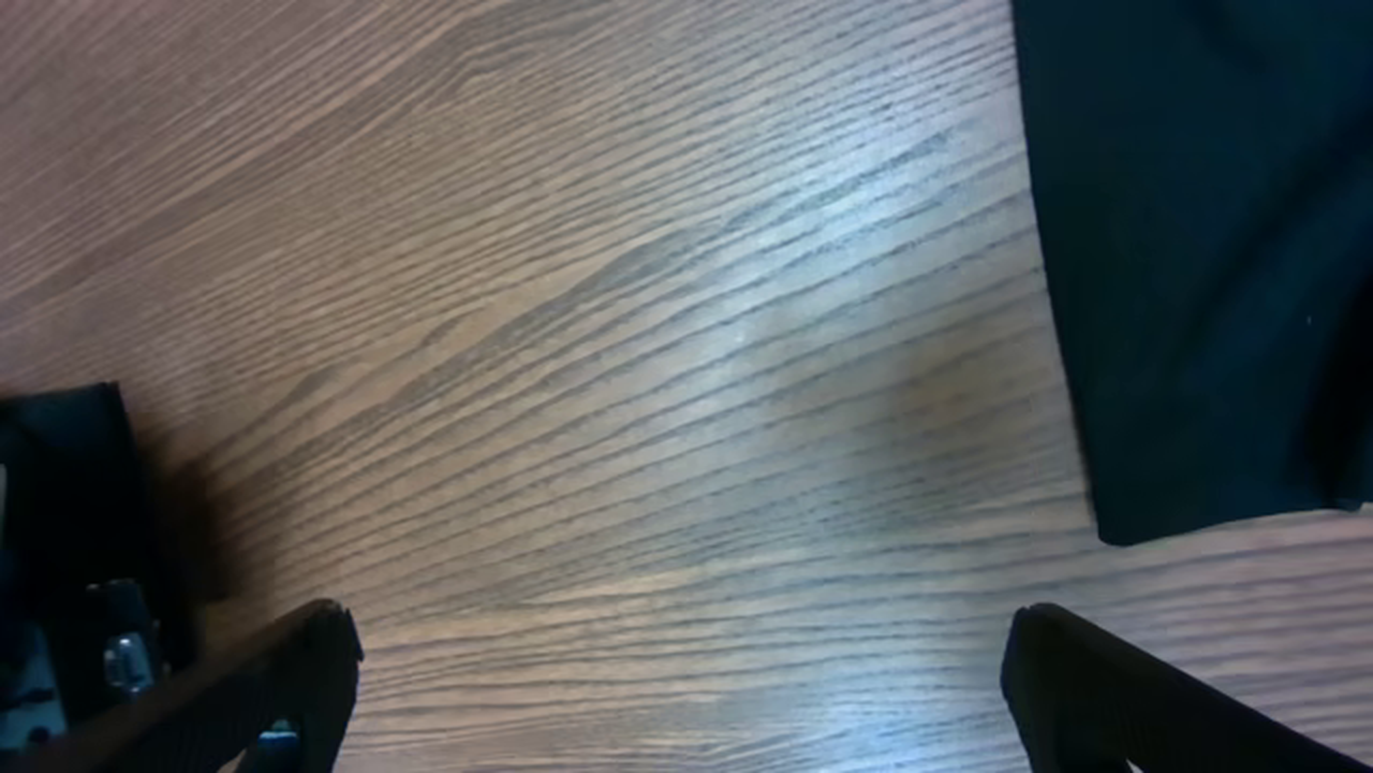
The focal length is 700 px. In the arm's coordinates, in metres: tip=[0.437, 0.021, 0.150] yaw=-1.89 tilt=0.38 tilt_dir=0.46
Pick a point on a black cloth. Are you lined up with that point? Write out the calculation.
Black cloth: at (1198, 97)
Going straight down, the gripper lands at: (804, 414)
Offset right in the picture ≈ 0.107 m
Offset up in the picture ≈ 0.099 m
Picture right, in the arm's axes = (cos(yaw), sin(yaw)) = (cos(-1.89), sin(-1.89)) = (-0.314, -0.949)
Picture up, in the arm's axes = (-sin(yaw), cos(yaw)) = (0.949, -0.314)
Move = offset right × picture right + offset up × picture up = 0.107 × (-0.314, -0.949) + 0.099 × (0.949, -0.314) = (0.060, -0.133) m
Target = tip + move = (0.437, 0.021) + (0.060, -0.133) = (0.497, -0.112) m
Distance to move = √(0.060² + (-0.133)²) = 0.146 m
Lined up (within 0.02 m)? 0.146 ≥ 0.02, so no
